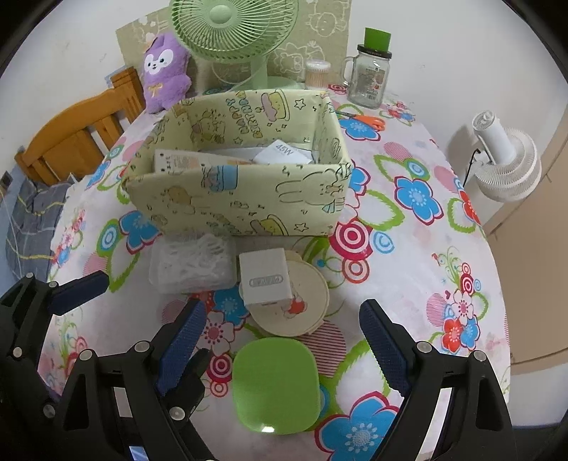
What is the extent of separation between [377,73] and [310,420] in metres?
0.536

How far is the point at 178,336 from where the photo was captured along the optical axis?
0.078 m

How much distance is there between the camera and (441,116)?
47.7 cm

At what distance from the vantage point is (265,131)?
0.263 meters

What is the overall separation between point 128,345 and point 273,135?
312 mm

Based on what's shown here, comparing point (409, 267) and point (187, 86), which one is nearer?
point (409, 267)

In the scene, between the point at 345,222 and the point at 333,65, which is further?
the point at 333,65

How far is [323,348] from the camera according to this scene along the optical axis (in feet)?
0.577

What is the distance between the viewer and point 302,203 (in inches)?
6.97

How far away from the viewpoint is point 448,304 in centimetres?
18.5

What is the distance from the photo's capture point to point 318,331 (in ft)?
0.602

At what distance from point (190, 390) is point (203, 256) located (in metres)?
0.137

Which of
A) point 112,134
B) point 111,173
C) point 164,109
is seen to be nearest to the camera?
point 111,173

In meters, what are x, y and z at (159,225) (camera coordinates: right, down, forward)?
(-0.133, -0.019, 0.209)

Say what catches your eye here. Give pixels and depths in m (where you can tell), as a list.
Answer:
- white fan (503, 159)
- white power strip (185, 161): 0.192 m
- green desk fan (234, 28)
- green lid (377, 40)
- purple plush (164, 71)
- cotton swab tub (317, 72): 0.367 m

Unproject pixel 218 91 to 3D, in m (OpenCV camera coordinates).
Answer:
(-0.162, -0.383, 0.439)

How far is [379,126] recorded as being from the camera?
343mm

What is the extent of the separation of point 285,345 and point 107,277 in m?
0.155
